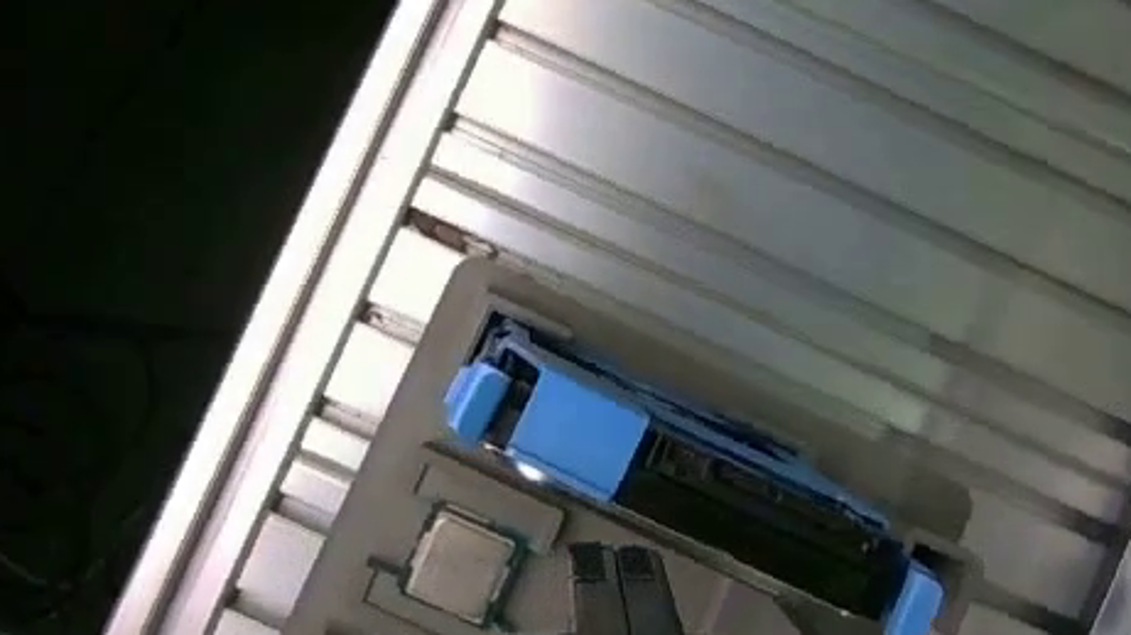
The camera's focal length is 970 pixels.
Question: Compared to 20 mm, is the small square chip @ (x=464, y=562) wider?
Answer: Yes.

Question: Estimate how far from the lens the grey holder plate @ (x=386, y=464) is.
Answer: 362 mm.

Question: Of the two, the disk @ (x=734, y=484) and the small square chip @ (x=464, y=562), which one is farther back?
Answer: My answer is the small square chip.

